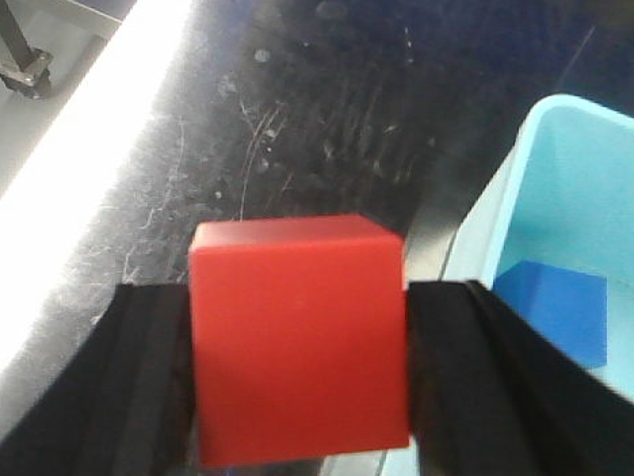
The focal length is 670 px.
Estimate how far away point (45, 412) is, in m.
0.08
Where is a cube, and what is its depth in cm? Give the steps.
Pixel: (298, 345)
Opposite edges: (193, 346), (406, 333)
Size in the image = sqrt((406 - 193)^2 + (346 - 333)^2) = 213 px
Actual size: about 3.3 cm
Depth = focal length * actual size / size in the image = 670 * 3.3 / 213 = 10.4 cm
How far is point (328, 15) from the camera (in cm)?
33.5
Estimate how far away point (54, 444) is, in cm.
7.8
